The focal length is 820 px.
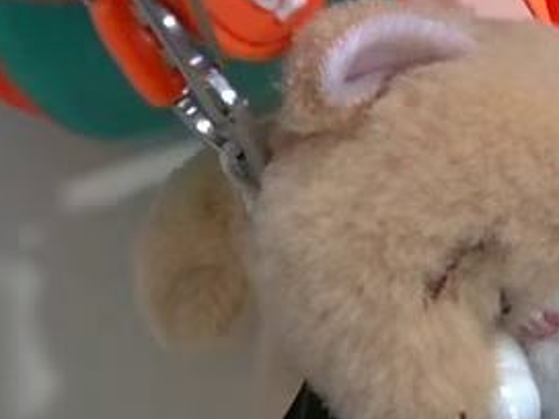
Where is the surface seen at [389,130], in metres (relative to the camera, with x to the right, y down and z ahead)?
(0.010, -0.007, 0.073)

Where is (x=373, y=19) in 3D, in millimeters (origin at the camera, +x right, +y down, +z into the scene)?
(8, -16, 70)

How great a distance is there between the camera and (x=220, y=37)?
0.076 meters

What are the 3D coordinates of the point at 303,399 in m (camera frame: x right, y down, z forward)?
(0.002, 0.017, 0.072)

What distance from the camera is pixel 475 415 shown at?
0.065 m

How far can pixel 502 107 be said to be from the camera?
0.071m

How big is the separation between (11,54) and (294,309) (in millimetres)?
59

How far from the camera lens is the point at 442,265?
0.227 feet

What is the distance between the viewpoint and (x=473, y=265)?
0.069 metres

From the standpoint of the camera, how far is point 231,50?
3.02 inches

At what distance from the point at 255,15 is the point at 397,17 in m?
0.013

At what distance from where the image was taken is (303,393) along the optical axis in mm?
72

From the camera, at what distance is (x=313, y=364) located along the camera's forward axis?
7.1 cm

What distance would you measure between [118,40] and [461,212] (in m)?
0.037

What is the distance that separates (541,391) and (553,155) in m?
0.021

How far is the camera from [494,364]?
67mm
